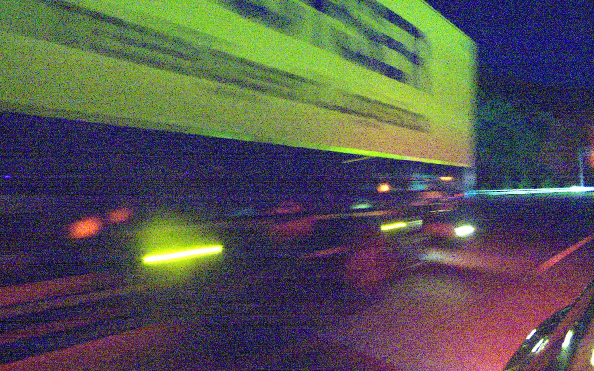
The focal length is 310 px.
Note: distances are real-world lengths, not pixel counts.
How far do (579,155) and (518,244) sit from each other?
263 feet

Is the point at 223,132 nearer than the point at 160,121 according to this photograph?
No

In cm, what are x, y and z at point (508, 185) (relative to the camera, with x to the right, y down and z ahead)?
(2748, 39, 3917)

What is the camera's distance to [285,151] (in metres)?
2.71

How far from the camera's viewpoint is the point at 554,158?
63532 mm

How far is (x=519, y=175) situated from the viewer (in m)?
46.9

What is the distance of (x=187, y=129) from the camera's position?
2089 mm

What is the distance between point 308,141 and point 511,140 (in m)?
58.4

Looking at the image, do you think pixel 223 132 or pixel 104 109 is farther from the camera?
pixel 223 132

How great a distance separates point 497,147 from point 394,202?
55.6 meters

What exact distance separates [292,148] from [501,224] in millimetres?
11480

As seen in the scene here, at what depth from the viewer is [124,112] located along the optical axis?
72.0 inches

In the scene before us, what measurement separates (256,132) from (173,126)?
0.62 metres

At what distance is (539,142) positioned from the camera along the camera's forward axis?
63639 millimetres

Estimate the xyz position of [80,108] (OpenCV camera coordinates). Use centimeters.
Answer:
(-116, -39, 168)

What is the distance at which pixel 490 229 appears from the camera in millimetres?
9904

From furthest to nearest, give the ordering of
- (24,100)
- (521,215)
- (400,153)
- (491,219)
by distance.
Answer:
(521,215), (491,219), (400,153), (24,100)

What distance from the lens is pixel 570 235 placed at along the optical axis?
352 inches

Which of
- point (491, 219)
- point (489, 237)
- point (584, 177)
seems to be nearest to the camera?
point (489, 237)

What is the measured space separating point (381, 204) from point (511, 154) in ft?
184

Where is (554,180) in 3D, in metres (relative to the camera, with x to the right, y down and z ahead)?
(44.87, -0.32, 52.60)

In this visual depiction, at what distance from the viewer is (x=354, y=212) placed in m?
4.30

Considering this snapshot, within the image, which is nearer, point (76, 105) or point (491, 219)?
point (76, 105)
